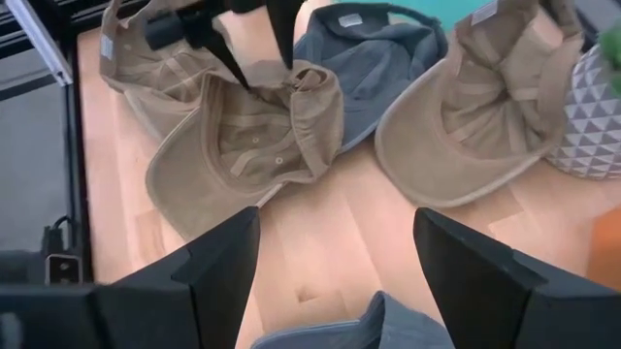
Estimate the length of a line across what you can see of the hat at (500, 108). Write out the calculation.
Physical size ≈ 15.7 cm
Opposite edges: (441, 60), (551, 149)
Size in pixels = sqrt((551 - 441)^2 + (149 - 60)^2) = 141 px
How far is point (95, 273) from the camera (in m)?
0.400
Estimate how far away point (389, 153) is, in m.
0.398
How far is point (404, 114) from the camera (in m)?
0.382
